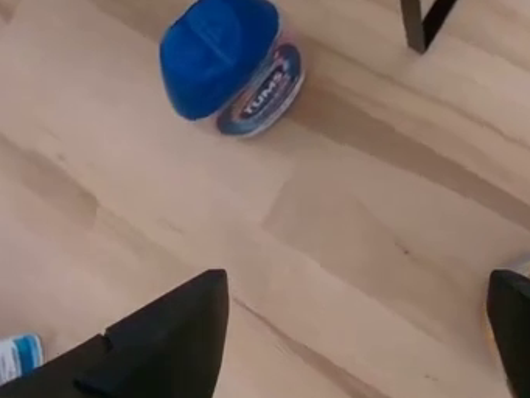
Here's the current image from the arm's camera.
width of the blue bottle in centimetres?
6.6 centimetres
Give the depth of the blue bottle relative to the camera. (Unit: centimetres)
23.3 centimetres
